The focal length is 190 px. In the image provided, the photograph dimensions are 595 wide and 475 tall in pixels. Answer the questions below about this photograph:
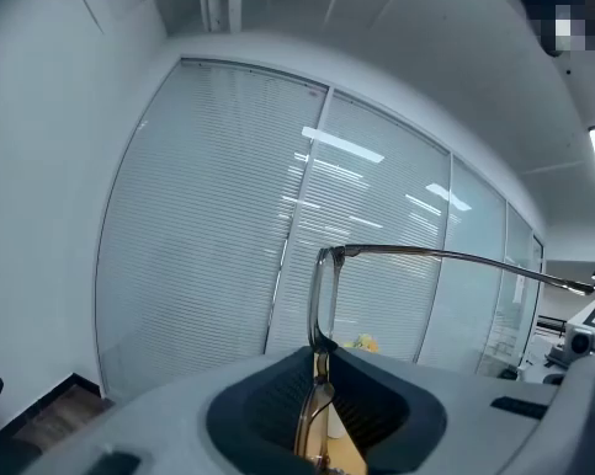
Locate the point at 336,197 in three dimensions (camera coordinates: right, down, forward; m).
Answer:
(0.218, -0.228, 1.024)

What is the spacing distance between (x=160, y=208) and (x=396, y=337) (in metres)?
1.596

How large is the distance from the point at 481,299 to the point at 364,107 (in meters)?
1.898

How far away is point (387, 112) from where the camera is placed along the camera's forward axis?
111.3 cm

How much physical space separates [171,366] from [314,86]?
1.925m

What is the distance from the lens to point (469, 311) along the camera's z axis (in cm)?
112.3

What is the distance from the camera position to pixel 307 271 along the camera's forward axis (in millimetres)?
968

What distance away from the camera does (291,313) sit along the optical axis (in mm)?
939

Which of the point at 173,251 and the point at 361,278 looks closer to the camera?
the point at 173,251

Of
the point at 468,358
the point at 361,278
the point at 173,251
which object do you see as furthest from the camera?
the point at 468,358

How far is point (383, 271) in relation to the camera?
1028mm

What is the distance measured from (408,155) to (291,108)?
2.753 feet

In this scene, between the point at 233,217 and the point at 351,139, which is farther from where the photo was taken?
the point at 351,139

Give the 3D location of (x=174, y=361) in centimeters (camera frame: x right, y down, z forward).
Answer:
(-71.7, 67.2, 82.7)

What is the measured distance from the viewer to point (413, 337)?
40.36 inches

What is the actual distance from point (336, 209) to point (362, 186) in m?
0.228

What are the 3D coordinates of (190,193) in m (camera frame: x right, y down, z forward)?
(-0.560, -0.234, 0.916)

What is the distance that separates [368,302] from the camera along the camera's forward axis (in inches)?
39.35

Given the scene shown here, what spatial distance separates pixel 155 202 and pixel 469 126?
2.658 m

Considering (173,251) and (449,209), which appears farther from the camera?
(449,209)

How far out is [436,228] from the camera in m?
1.116

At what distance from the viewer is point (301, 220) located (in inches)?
38.78

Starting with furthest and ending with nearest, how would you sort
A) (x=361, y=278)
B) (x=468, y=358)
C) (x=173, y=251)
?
(x=468, y=358), (x=361, y=278), (x=173, y=251)
